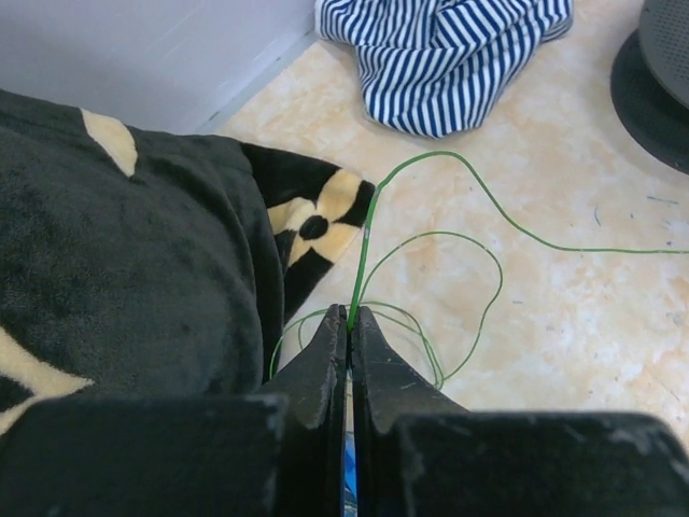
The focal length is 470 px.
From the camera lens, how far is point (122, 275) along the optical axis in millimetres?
243

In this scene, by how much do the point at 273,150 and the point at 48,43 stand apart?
0.195 m

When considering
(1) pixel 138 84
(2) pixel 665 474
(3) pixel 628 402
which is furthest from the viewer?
(1) pixel 138 84

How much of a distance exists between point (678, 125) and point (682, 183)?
0.054 metres

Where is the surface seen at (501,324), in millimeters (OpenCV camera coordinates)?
(128, 54, 378)

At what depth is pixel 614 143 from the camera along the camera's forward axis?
412mm

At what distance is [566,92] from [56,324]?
45.2cm

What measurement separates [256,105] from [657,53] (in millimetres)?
367

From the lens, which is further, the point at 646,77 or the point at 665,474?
the point at 646,77

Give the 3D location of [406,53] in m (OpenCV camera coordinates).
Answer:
(0.057, -0.188, 0.423)

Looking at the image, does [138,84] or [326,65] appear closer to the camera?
[138,84]

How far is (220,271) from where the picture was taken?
32.3cm

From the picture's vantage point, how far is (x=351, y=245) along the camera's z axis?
0.423 meters

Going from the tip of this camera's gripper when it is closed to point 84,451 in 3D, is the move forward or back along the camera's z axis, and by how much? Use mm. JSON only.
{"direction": "back", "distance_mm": 117}

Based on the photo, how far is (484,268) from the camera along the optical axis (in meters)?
0.395

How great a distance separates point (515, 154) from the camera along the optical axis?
0.425m

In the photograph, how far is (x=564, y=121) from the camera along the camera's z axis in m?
0.427

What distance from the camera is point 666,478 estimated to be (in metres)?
0.030

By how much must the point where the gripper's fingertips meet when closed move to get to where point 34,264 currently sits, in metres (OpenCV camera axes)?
(-0.139, -0.017, 0.057)

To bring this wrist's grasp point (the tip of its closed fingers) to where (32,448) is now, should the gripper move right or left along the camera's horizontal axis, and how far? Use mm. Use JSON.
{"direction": "left", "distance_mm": 24}

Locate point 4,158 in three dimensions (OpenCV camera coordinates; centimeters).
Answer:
(-16.3, -4.8, 22.3)

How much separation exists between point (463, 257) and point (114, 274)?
274 millimetres

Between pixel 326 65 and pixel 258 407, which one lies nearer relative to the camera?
pixel 258 407

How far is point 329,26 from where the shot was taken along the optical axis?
0.486 metres

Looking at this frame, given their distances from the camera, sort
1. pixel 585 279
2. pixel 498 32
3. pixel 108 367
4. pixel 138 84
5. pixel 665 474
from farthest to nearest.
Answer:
1. pixel 138 84
2. pixel 498 32
3. pixel 585 279
4. pixel 108 367
5. pixel 665 474

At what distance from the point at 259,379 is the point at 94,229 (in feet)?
0.552

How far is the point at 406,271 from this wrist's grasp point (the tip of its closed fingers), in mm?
262
